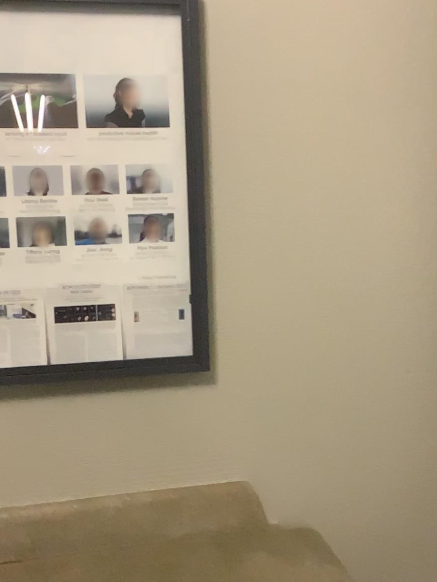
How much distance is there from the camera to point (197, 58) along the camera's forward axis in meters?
2.38

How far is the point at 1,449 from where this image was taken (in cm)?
239

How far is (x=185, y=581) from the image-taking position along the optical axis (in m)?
2.17

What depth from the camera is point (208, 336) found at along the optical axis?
246 cm

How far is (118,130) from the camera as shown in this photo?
235 centimetres

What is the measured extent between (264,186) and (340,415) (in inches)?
30.5

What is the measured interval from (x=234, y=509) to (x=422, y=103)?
1407 millimetres

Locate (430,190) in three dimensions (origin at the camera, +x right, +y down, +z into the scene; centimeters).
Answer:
(68, -32, 253)

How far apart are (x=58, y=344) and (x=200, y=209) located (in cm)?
59

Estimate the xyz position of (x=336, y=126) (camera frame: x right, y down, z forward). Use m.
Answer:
(0.37, -0.51, 2.46)

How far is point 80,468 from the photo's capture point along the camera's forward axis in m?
2.43

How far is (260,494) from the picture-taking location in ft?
8.31

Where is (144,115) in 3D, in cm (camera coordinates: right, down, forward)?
(-22, -52, 236)

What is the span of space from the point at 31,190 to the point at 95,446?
2.58 ft

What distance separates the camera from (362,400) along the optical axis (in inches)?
101

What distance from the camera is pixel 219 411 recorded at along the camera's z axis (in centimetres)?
249
